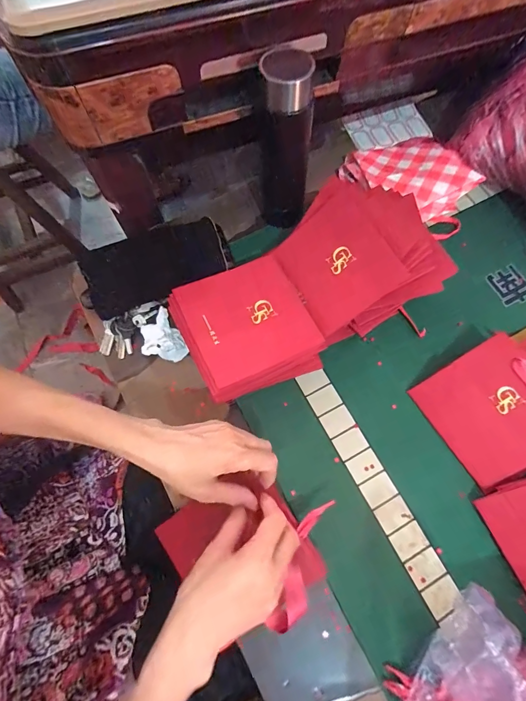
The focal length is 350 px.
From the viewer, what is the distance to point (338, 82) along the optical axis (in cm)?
43.0

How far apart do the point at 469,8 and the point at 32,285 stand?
3.573 feet

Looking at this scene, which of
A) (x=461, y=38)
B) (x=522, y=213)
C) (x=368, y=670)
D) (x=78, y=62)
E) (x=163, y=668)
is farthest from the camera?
(x=522, y=213)

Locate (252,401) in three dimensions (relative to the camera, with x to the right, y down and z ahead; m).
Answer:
(-0.013, 0.066, 0.451)

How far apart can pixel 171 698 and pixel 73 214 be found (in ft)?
3.96

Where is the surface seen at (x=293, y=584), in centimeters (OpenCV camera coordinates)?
(2.9, 22.4, 33.1)

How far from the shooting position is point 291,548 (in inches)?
12.78

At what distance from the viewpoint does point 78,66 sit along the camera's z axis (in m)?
0.31

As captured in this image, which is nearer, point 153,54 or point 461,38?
point 153,54

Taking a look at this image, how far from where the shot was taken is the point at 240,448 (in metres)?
0.34

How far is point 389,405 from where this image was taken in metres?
0.46

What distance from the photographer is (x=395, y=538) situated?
1.306 feet

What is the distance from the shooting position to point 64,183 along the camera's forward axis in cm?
102.7

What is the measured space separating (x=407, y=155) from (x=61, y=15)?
0.46m

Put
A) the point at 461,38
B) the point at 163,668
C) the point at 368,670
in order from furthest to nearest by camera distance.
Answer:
the point at 461,38, the point at 368,670, the point at 163,668

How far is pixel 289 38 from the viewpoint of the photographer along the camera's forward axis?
0.37 metres

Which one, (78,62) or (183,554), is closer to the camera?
(78,62)

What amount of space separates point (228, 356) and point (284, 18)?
35.0 centimetres

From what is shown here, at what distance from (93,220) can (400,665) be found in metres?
1.28

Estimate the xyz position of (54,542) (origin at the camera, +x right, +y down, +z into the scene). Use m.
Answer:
(-0.230, 0.212, 0.381)

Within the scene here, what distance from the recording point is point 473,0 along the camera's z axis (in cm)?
40.5

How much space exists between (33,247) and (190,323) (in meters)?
0.76

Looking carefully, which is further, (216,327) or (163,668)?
(216,327)
